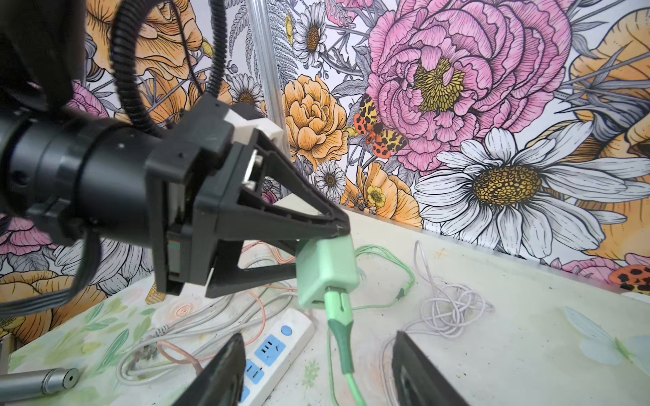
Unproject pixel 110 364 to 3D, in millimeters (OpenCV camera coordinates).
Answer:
(-337, 226, 366)

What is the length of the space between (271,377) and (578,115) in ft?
1.893

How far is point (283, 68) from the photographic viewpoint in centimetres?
68.9

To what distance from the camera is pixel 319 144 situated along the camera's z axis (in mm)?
724

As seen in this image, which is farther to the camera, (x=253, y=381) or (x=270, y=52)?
(x=270, y=52)

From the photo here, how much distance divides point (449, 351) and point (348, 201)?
0.478 metres

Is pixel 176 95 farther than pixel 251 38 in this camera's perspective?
No

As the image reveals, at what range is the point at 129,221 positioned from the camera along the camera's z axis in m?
0.105

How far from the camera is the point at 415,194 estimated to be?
1.895ft

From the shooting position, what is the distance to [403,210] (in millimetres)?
619

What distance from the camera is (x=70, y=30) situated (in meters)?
0.098

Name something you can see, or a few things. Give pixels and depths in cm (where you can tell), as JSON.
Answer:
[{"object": "white power strip", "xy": [278, 351], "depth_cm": 32.4}, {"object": "green cable", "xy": [338, 316]}, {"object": "plug", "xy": [325, 272], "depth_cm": 12.4}]

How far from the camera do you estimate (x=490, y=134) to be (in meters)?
0.430

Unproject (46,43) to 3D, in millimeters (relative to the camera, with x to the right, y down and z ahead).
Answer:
(-109, -65, 92)

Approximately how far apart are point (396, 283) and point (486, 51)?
41.4cm

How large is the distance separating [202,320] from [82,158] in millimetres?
389

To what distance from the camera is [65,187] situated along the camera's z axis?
0.094 meters

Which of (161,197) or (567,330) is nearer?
(161,197)
